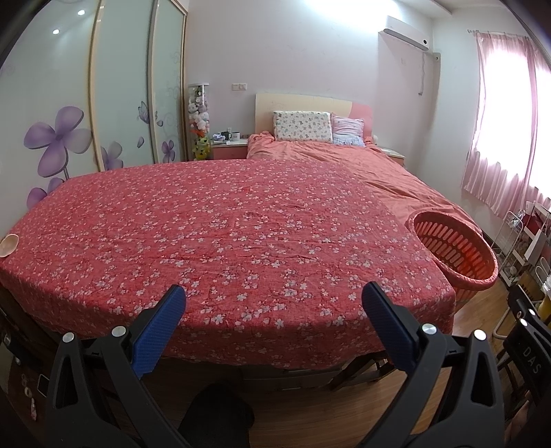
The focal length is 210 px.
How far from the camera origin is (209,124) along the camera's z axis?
7.314ft

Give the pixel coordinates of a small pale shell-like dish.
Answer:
(8,245)

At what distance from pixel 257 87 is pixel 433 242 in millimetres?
2442

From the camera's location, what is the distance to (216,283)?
24.0 centimetres

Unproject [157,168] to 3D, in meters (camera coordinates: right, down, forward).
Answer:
(-0.387, -0.188, 0.608)

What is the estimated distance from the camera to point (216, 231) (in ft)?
1.08

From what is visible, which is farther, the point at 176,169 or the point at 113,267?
the point at 176,169

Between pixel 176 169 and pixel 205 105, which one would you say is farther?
pixel 205 105

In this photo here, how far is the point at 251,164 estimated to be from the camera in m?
0.63

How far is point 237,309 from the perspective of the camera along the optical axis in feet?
0.69

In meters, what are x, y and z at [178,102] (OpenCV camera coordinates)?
(-1.106, -1.415, 1.963)

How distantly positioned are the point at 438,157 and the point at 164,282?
3.42 m

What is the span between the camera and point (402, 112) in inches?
91.82

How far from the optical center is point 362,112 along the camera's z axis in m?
2.29

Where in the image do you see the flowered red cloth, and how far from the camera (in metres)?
(224,234), 0.323 metres

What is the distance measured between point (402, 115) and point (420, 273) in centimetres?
312.6

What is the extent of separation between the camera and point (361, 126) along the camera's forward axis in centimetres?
229.3

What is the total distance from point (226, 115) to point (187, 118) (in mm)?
488
